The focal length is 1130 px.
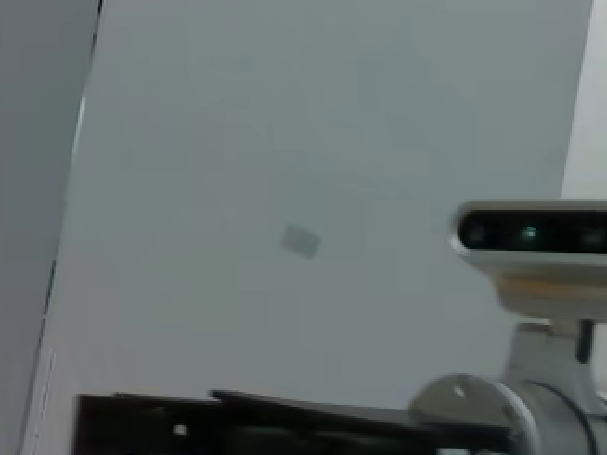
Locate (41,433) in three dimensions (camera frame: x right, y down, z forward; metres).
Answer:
(-0.218, 0.172, 0.935)

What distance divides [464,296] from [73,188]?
0.333m

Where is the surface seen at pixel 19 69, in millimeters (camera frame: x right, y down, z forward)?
(-210, -117, 824)

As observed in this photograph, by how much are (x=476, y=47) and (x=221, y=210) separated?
24.4 centimetres

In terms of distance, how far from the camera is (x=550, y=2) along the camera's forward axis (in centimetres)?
91.6

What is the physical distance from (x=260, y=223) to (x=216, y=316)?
0.278 feet

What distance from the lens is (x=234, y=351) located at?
0.925 meters

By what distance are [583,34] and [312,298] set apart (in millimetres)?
300

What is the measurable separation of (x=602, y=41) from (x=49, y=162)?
6.070ft

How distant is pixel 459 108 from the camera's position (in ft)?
3.011

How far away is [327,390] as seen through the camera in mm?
919

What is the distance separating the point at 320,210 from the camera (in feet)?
3.029

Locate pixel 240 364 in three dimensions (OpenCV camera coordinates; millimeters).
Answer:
(-52, 113, 925)

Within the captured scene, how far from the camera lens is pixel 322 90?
0.925 m

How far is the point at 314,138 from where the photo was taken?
3.035 feet

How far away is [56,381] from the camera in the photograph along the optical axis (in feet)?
3.067

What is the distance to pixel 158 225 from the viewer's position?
3.058ft

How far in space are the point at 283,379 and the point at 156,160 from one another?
208 millimetres
